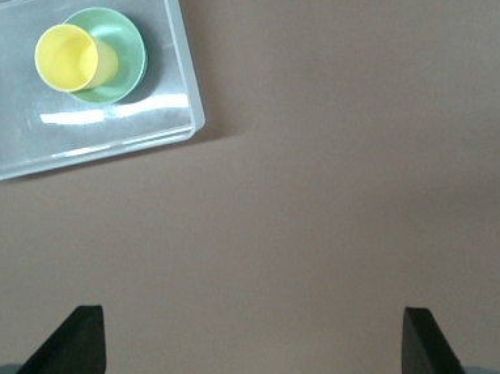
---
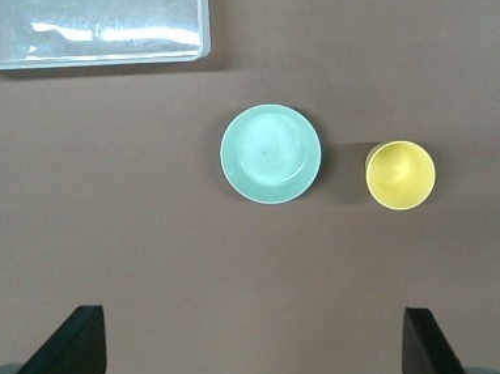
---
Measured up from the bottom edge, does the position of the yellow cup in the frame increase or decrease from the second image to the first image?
Increase.
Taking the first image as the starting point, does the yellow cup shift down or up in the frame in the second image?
Down.
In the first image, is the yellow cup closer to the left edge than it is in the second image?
Yes.
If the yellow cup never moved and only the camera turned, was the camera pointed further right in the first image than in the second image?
Yes.
